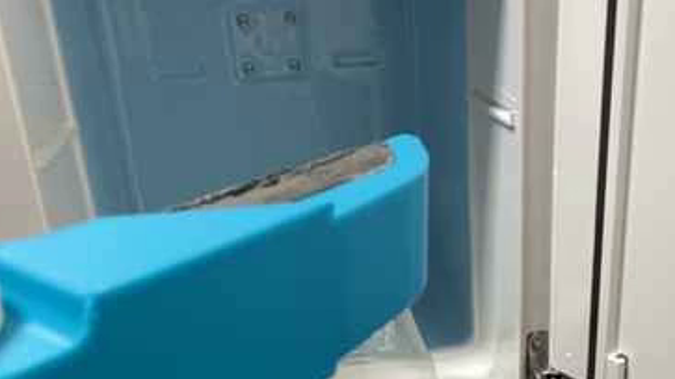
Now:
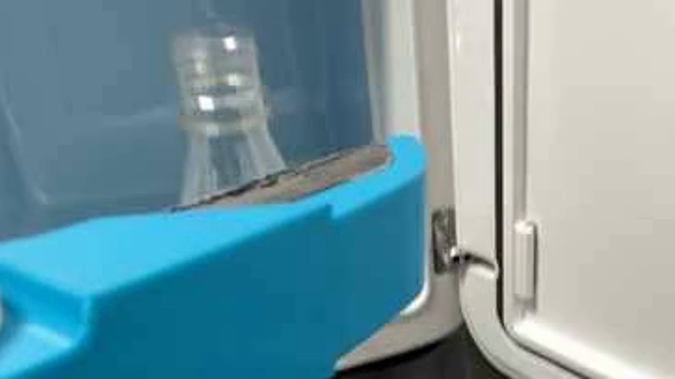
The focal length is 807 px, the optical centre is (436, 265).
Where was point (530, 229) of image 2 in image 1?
[622, 360]
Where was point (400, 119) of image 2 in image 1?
[501, 254]
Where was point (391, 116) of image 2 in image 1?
[492, 250]
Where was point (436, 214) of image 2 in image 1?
[529, 335]
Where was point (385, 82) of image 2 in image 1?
[488, 213]
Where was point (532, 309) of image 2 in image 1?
out of view
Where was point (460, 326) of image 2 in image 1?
out of view
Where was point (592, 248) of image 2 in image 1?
out of view
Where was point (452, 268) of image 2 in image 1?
out of view
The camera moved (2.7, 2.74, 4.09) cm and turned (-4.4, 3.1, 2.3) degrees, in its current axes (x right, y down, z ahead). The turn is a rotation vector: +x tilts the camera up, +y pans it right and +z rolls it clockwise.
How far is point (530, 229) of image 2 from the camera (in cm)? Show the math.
In image 1: (622, 360)
Lens distortion: small
With the camera's turn undone = (622, 360) rotated by (4.4, -3.1, -2.3) degrees = (578, 290)
Shift in y = 290 - 229 = 61 px
Pixels from centre = 290 - 265 = 25 px
Depth = (focal length · move down - pixels from centre · move ahead) / shift = (807 · 2.74 - 25 · 4.09) / 61 = (2211.18 - 102.25) / 61 = 2108.93 / 61 = 34.6 cm
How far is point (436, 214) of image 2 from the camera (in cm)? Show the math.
In image 1: (529, 335)
Lens distortion: small
With the camera's turn undone = (529, 335) rotated by (4.4, -3.1, -2.3) degrees = (486, 270)
Shift in y = 270 - 214 = 56 px
Pixels from centre = 270 - 265 = 5 px
Depth = (focal length · move down - pixels from centre · move ahead) / shift = (807 · 2.74 - 5 · 4.09) / 56 = (2211.18 - 20.45) / 56 = 2190.73 / 56 = 39.1 cm
